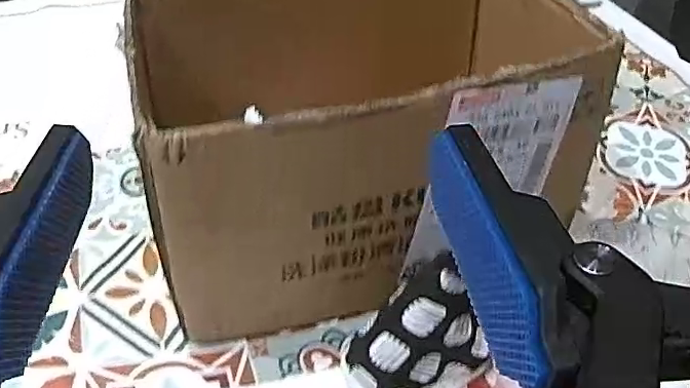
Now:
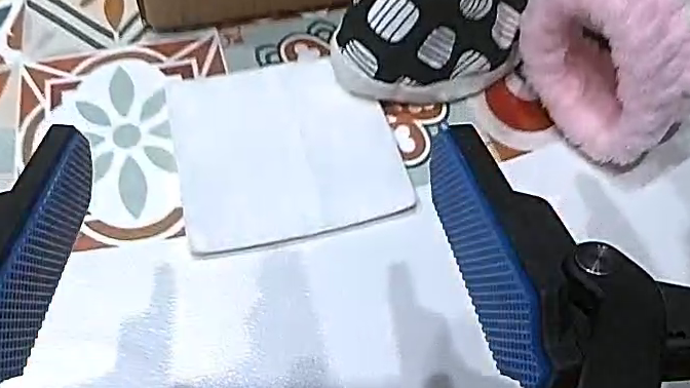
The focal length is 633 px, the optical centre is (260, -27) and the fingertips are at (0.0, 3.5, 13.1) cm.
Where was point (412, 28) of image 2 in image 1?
[404, 360]
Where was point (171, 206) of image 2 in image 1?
out of view
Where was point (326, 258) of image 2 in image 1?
out of view
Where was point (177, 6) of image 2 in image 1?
[213, 326]
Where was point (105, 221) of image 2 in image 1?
out of view
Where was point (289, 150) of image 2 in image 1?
out of view
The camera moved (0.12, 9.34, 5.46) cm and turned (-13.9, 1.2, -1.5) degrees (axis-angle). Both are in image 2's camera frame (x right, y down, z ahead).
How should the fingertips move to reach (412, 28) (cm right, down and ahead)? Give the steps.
Same point in image 1: (404, 360)
Lens distortion: too large to triangulate
Depth by eye ~ 22.4 cm
Right of the camera = (x - centre x) * depth / focal length = (412 - 260) * 22.4 / 633 = 5.4 cm
Down from the camera = (y - centre y) * depth / focal length = (28 - (-27)) * 22.4 / 633 = 1.9 cm
Offset = (right, down, depth) - fingertips = (5.4, 1.9, 22.4) - (0.0, 3.5, 13.1) = (5.4, -1.6, 9.3) cm
Between the fingers? no
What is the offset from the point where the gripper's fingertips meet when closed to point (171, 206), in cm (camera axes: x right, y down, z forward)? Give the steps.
Same point in image 1: out of view, so can't triangulate
Depth by eye ~ 20.9 cm
Right of the camera ~ -3.1 cm
Down from the camera ~ 8.2 cm
Offset = (right, down, depth) - fingertips = (-3.1, 8.2, 20.9) - (0.0, 3.5, 13.1) = (-3.1, 4.7, 7.8) cm
Between the fingers? no
